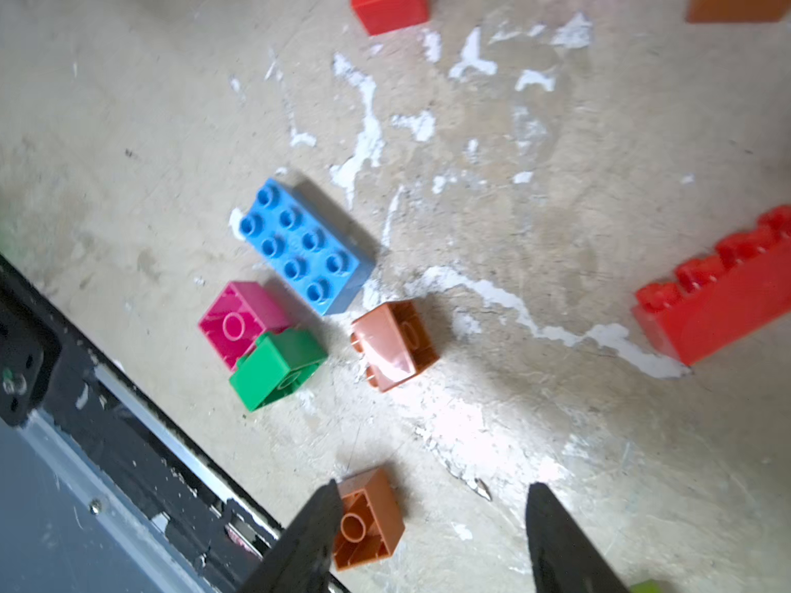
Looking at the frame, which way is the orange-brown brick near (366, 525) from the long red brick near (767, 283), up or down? Down
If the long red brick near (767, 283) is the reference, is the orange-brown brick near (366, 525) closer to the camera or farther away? Farther
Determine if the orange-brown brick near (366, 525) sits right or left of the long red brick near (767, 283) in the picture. Left
